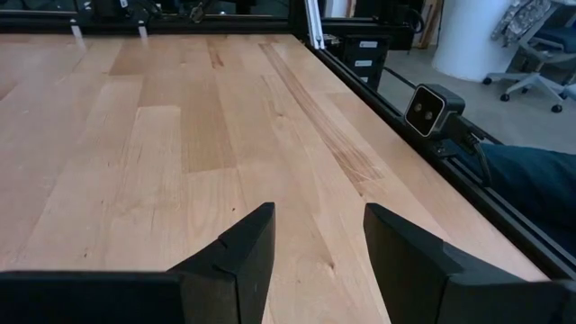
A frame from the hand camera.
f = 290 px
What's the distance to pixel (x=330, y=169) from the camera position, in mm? roughly 331 millimeters
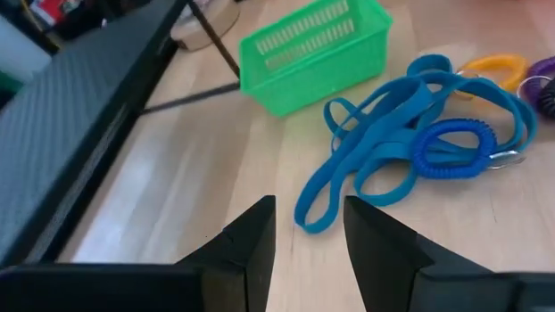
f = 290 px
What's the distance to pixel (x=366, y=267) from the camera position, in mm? roughly 84 millimeters
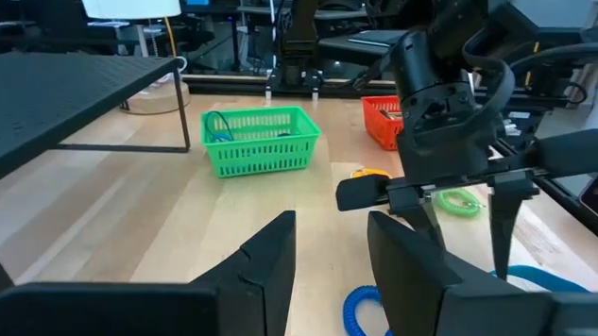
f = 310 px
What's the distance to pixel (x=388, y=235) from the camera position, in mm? roughly 85 millimeters
